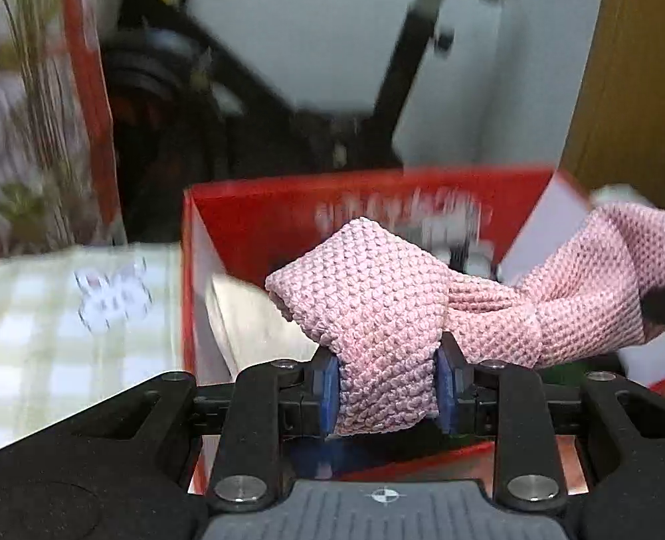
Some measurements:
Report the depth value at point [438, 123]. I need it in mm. ~1324 millimetres
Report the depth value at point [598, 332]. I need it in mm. ~185 millimetres
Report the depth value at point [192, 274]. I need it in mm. ~292 millimetres
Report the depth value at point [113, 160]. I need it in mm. ~976 millimetres
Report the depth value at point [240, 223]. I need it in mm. ~365 millimetres
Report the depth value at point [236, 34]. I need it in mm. ~1172 millimetres
